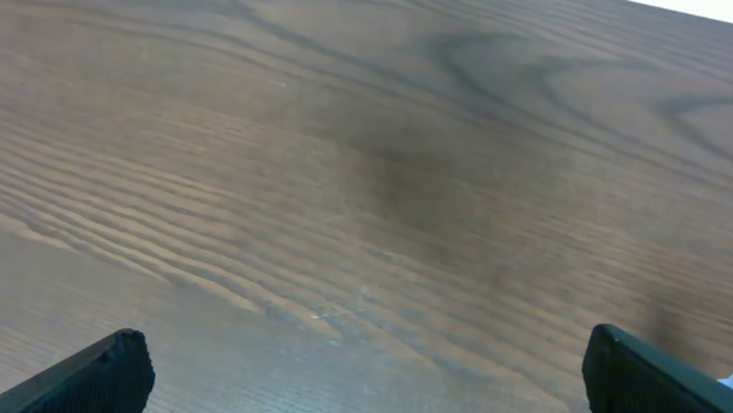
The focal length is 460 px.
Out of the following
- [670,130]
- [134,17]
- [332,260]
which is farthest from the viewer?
[134,17]

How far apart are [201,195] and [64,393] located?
30.6 centimetres

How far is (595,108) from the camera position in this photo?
38.1 cm

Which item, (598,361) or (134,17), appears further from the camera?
(134,17)

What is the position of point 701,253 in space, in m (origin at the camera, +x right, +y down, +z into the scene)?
(0.250, 0.035, 0.347)

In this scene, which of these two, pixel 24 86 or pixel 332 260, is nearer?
pixel 332 260

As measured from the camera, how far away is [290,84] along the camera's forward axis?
0.389 meters

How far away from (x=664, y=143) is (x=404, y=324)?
0.256m

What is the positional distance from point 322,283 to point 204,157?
14.2 cm

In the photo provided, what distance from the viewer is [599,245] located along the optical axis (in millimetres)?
349

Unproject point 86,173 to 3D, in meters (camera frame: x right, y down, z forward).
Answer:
(-0.230, -0.027, 0.368)

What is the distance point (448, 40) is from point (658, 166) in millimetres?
200

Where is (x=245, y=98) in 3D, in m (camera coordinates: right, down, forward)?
(-0.104, -0.092, 0.386)

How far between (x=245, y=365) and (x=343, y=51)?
26.7 cm

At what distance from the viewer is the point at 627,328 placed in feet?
1.090

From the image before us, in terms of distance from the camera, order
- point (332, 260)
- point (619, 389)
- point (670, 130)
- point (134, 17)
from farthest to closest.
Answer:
point (134, 17) → point (670, 130) → point (332, 260) → point (619, 389)

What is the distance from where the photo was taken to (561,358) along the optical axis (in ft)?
1.072

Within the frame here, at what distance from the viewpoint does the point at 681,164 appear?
0.366 meters

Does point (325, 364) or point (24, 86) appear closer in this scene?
point (325, 364)

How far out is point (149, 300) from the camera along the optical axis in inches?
13.36

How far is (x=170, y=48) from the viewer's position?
40.0 cm

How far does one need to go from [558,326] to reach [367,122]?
0.211 metres

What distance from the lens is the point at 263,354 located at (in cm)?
32.9
